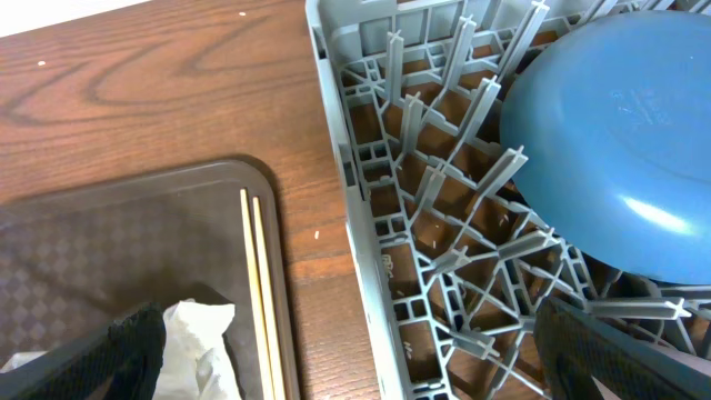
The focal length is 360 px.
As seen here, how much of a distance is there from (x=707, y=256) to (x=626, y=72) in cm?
11.8

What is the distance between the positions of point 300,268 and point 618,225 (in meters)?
0.226

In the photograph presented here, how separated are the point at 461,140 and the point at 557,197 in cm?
10.0

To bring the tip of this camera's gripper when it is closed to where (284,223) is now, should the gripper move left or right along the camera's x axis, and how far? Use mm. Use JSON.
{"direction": "left", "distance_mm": 59}

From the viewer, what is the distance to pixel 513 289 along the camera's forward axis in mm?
273

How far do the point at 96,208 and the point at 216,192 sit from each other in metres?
0.115

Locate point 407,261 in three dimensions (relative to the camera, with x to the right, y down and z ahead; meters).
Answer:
(0.045, 0.052, 0.295)

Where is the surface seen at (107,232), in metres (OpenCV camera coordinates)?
(-0.223, 0.031, 0.325)

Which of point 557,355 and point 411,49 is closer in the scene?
point 557,355

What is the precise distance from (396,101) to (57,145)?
339 millimetres

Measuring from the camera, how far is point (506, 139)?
0.264 meters

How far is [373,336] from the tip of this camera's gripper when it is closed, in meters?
0.111

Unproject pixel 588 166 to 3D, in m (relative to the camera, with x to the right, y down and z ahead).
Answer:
(0.140, -0.019, 0.213)

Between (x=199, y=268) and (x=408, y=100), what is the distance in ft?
0.728

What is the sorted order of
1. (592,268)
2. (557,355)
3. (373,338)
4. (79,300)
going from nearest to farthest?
(557,355), (373,338), (592,268), (79,300)

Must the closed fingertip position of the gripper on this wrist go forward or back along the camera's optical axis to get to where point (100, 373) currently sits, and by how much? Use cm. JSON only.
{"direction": "back", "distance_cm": 2.6}

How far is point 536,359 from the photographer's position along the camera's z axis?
0.286 ft

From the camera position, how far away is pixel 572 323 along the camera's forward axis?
0.078m

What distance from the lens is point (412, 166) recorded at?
12.53 inches

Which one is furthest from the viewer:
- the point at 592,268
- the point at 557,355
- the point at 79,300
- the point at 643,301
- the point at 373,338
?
the point at 79,300

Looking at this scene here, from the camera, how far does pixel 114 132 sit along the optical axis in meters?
0.357

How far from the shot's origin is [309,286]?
30.2cm

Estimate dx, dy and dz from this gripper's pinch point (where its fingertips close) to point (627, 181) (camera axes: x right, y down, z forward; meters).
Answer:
(0.157, -0.044, 0.109)

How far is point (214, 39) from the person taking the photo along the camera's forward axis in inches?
14.99

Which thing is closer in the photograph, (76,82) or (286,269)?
(286,269)

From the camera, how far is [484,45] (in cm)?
34.2
